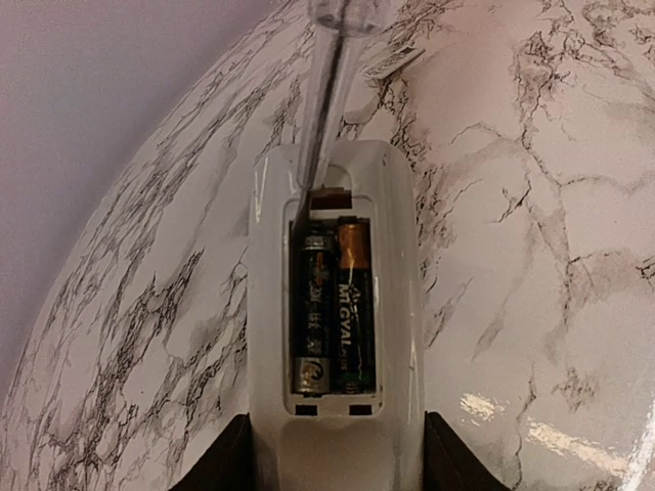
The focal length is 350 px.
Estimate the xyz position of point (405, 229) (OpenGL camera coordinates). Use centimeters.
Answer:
(1.9, 0.6, -9.1)

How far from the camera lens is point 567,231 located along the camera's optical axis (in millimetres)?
128

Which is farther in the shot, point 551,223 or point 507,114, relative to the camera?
point 507,114

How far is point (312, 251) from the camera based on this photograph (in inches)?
3.62

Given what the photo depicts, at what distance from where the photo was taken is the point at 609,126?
0.451 ft

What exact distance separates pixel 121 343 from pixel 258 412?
0.218 metres

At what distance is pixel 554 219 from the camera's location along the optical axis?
0.133 m

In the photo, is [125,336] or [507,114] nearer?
[507,114]

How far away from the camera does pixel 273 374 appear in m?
0.083

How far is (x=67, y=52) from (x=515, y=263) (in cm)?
59.4

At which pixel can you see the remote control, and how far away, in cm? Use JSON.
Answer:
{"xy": [267, 339], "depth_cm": 8.5}

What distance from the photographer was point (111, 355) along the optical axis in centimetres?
23.5

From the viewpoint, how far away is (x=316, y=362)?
0.084 meters

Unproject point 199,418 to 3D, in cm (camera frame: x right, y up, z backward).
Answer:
(-7.5, -9.2, -16.7)

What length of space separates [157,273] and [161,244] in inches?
1.20

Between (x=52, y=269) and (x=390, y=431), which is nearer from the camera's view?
(x=390, y=431)

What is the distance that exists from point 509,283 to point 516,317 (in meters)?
0.015

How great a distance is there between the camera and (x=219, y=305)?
20.2 cm
